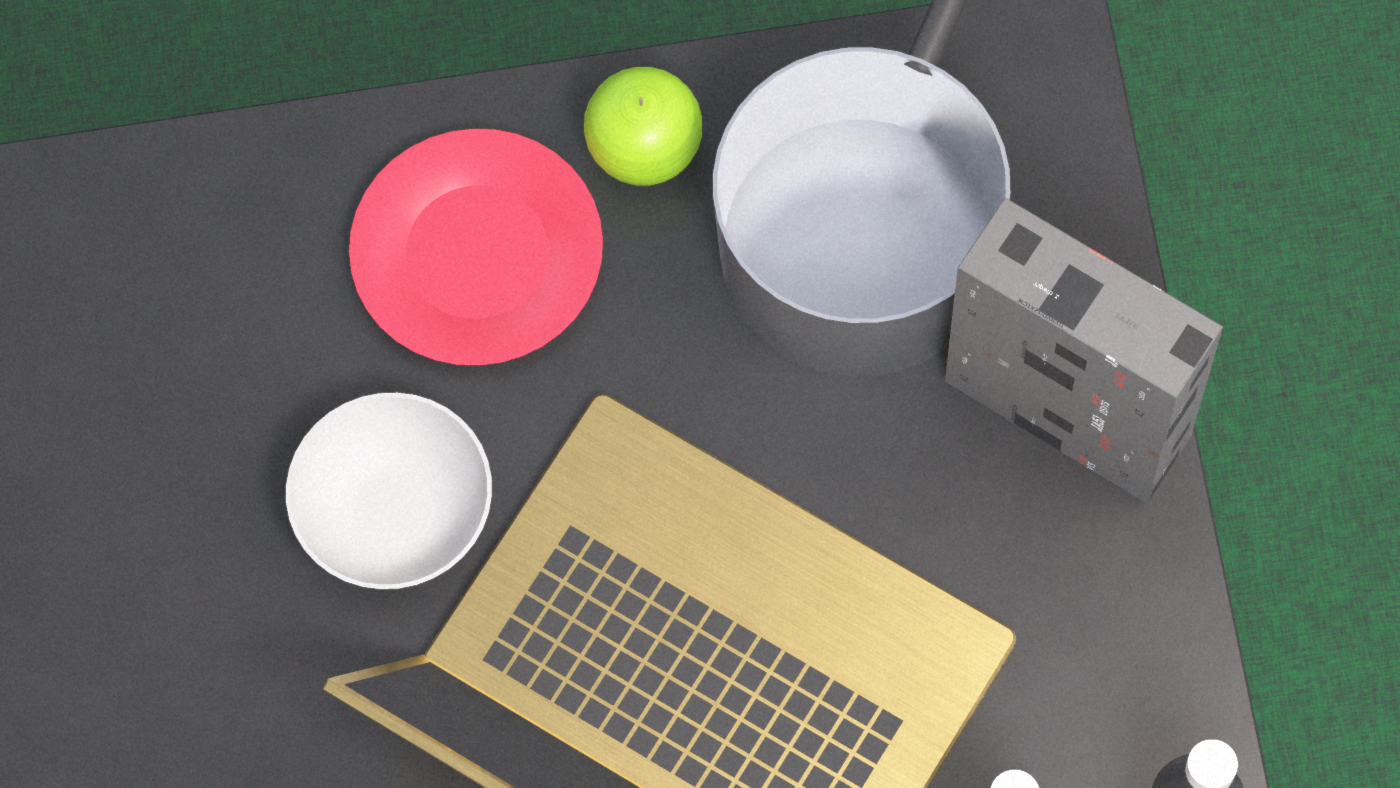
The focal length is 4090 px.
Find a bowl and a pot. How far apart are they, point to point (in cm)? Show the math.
Bowl: at (388, 490), depth: about 279.7 cm
Pot: at (857, 202), depth: about 286.0 cm
Offset across the image: about 38.0 cm
Depth offset = 286.0 - 279.7 = 6.3 cm
Total distance = sqrt(offset across the image^2 + depth offset^2) = sqrt(38.0^2 + 6.3^2) = 38.5 cm
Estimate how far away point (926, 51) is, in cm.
277.5
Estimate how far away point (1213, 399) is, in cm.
363.9
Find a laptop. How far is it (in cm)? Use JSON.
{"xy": [685, 638], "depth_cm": 274.9}
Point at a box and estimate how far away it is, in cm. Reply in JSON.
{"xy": [1078, 350], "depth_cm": 261.0}
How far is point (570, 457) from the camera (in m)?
2.794
